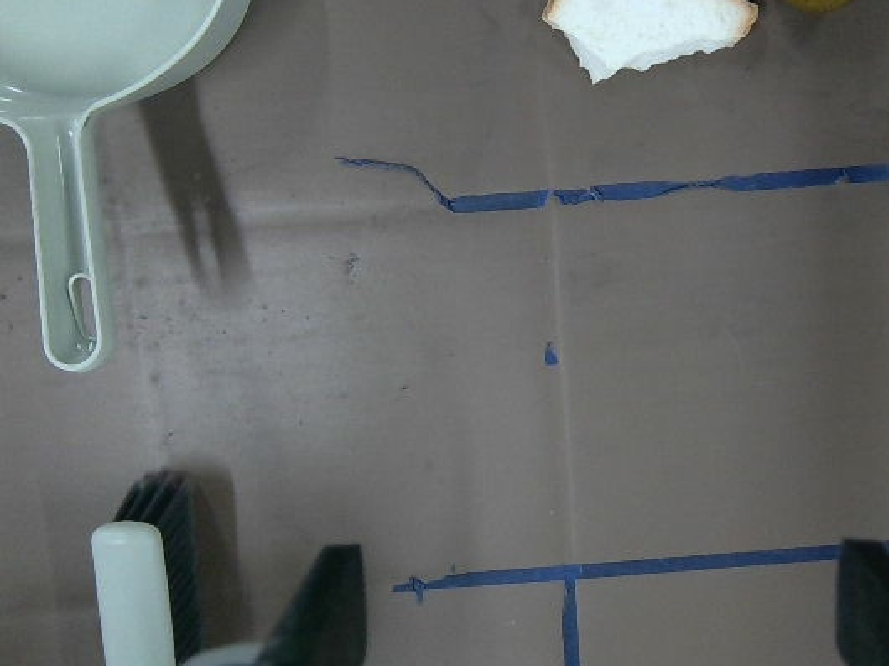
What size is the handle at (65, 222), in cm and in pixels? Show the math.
Physical size: about 12.9 cm
Edges: (52, 117), (84, 370)
Size in pixels = sqrt((84 - 52)^2 + (370 - 117)^2) = 255 px
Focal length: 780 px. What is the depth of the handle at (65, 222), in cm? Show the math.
Depth = focal length * physical size / size in pixels = 780 * 12.9 / 255 = 39.5 cm
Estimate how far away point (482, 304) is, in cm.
47.1
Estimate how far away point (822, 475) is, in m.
0.49
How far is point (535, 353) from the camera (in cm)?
47.6
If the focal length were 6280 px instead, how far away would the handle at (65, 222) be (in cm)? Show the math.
Depth = focal length * physical size / size in pixels = 6280 * 12.9 / 255 = 317.7 cm
